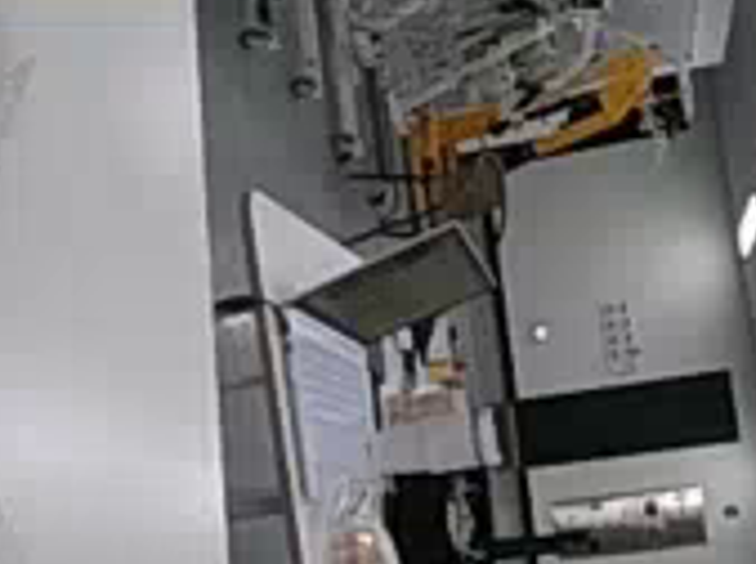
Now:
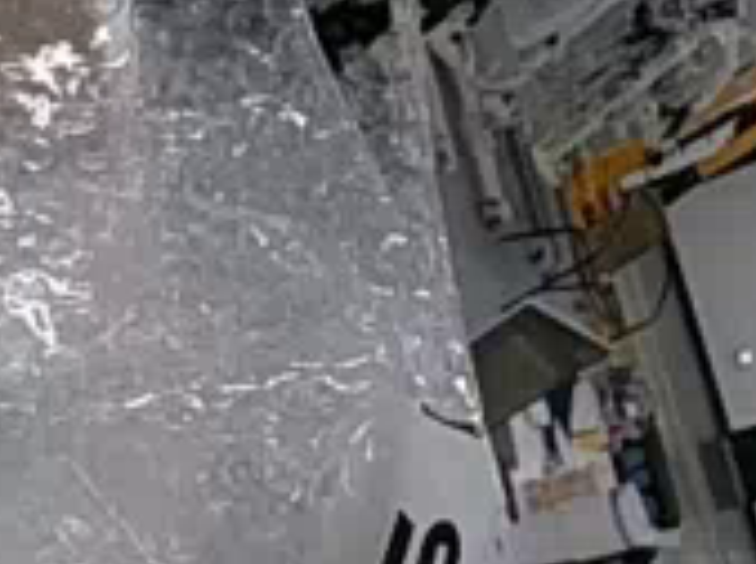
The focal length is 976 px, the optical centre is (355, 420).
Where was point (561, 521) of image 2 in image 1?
[420, 435]
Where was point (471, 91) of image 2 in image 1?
[343, 23]
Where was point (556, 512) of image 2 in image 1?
[417, 426]
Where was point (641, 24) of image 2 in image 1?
out of view
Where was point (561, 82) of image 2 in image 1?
[429, 34]
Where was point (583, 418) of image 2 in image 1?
[439, 350]
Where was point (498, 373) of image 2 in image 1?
[407, 286]
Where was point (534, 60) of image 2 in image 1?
[407, 6]
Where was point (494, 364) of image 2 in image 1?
[407, 277]
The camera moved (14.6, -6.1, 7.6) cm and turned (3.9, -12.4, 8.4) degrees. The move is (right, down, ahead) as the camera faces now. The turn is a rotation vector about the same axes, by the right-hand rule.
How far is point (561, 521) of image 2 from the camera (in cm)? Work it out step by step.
Same point in image 1: (420, 435)
Lens distortion: small
Without the rotation = (420, 435) rotated by (-3.9, 12.4, -8.4) degrees = (645, 477)
Parallax in x = 645 − 561 = 84 px
Pixels from centre = 645 − 355 = 290 px
Depth = (focal length × move right − pixels from centre × move ahead) / parallax = (976 × 14.6 − 290 × 7.6) / 84 = (14249.6 − 2204) / 84 = 12045.6 / 84 = 143.4 cm
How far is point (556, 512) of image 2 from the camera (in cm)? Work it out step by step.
Same point in image 1: (417, 426)
Lens distortion: small
Without the rotation = (417, 426) rotated by (-3.9, 12.4, -8.4) degrees = (640, 469)
Parallax in x = 640 − 556 = 84 px
Pixels from centre = 640 − 355 = 285 px
Depth = (focal length × move right − pixels from centre × move ahead) / parallax = (976 × 14.6 − 285 × 7.6) / 84 = (14249.6 − 2166) / 84 = 12083.6 / 84 = 143.9 cm
